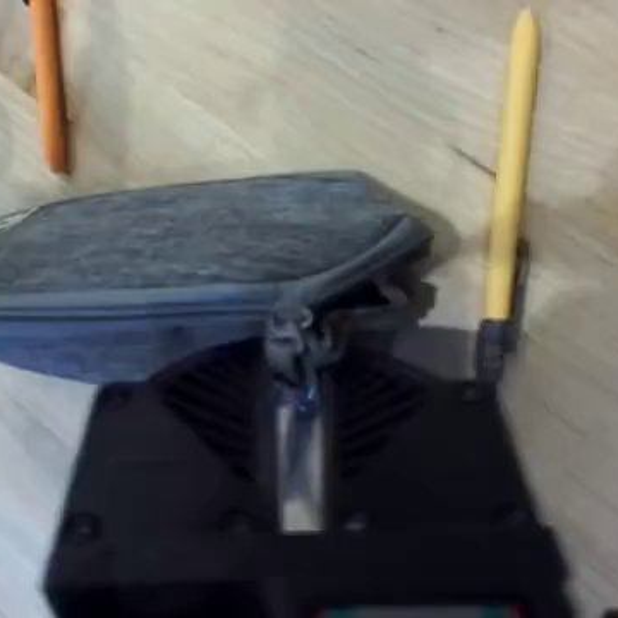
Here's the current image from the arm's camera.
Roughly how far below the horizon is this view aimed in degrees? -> About 70 degrees
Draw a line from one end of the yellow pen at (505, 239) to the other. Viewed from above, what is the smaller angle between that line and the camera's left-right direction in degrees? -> About 85 degrees
